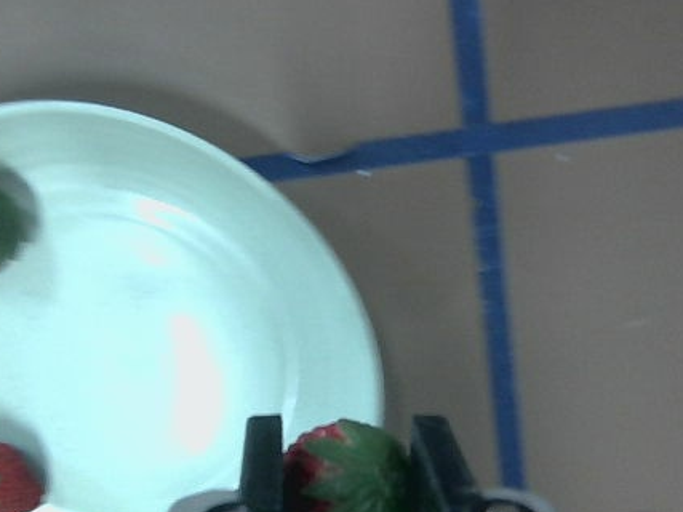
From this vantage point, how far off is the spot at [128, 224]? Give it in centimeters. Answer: The depth is 25.5 centimeters.
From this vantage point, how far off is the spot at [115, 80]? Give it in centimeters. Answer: Estimated at 24.8 centimeters.
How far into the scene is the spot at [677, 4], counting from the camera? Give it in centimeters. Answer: I'd say 24.8 centimeters.
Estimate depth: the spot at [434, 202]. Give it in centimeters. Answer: Its depth is about 26.3 centimeters.
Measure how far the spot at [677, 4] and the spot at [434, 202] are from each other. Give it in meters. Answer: roughly 0.099 meters
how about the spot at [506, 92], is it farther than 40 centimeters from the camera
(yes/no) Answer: no
